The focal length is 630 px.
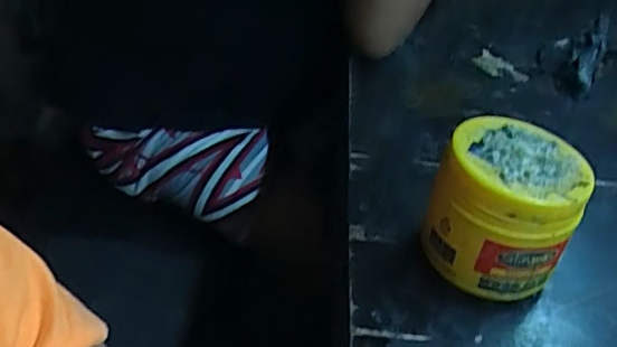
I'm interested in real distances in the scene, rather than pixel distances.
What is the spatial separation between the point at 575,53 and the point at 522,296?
302mm

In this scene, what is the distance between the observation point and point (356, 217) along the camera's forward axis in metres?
0.468

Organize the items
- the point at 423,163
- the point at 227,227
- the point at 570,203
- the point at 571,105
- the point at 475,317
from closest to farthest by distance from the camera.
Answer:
the point at 570,203, the point at 475,317, the point at 423,163, the point at 571,105, the point at 227,227

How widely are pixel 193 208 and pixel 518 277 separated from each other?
16.33 inches

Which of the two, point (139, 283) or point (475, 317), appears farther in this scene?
point (139, 283)

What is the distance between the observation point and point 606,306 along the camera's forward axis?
0.435 metres

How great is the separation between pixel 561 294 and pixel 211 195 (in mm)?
387

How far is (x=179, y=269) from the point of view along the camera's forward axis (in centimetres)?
73.7

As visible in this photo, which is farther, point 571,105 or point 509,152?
point 571,105

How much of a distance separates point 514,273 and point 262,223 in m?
0.329

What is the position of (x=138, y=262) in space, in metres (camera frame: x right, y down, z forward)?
(-0.209, 0.109, 0.774)

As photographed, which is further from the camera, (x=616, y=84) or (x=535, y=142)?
(x=616, y=84)

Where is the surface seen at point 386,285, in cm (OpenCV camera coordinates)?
(5.3, 7.7, 43.3)

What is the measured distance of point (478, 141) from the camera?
15.72 inches

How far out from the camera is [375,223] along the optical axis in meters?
0.470

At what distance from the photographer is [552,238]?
382 mm

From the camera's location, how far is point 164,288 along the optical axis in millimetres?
741

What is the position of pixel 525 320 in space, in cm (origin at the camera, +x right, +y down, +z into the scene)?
(14.4, 9.7, 41.8)

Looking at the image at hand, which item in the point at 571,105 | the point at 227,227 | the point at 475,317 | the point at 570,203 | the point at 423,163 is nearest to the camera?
the point at 570,203

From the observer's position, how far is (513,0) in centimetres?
79.8

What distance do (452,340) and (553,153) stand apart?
0.134 m

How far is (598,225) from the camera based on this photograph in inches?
19.27

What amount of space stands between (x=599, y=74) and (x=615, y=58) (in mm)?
49
